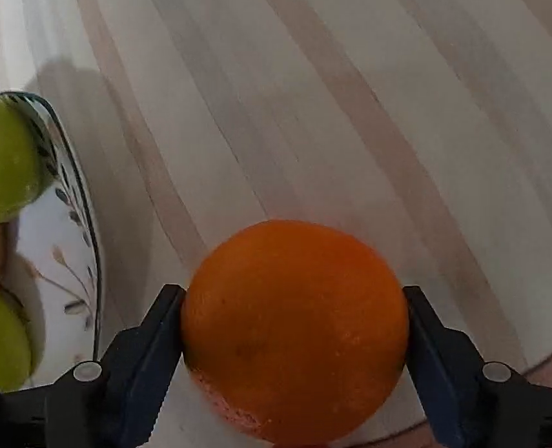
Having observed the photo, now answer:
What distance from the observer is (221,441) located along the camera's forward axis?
15.0cm

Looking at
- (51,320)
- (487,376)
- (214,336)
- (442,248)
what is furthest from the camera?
(51,320)

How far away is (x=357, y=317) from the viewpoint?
3.52 inches

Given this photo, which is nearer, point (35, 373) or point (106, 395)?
point (106, 395)

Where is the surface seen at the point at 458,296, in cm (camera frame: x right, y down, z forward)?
(5.8, 2.4, 11.6)

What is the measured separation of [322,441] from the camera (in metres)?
0.10

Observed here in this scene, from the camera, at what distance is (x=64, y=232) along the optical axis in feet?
0.54

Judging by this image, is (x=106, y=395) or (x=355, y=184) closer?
(x=106, y=395)

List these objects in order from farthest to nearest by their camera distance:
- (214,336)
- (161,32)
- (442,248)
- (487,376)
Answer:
(161,32)
(442,248)
(214,336)
(487,376)

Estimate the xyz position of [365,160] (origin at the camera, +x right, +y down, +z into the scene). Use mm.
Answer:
(29, -20, 126)

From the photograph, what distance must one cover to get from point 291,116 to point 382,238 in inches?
2.03

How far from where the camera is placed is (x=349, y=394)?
3.52 inches

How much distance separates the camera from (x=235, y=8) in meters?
0.14

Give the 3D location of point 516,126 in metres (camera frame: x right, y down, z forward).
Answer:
(0.076, -0.030, 0.107)

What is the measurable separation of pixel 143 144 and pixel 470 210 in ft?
0.41

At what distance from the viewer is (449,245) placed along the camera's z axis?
0.384 ft

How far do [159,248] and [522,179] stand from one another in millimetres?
135

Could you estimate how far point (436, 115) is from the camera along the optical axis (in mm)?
117

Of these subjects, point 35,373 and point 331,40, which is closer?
point 331,40

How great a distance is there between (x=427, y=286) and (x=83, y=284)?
5.40 inches

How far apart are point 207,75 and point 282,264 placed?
0.09 meters

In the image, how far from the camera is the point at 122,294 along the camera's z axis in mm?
164

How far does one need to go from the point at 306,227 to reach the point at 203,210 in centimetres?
5.8
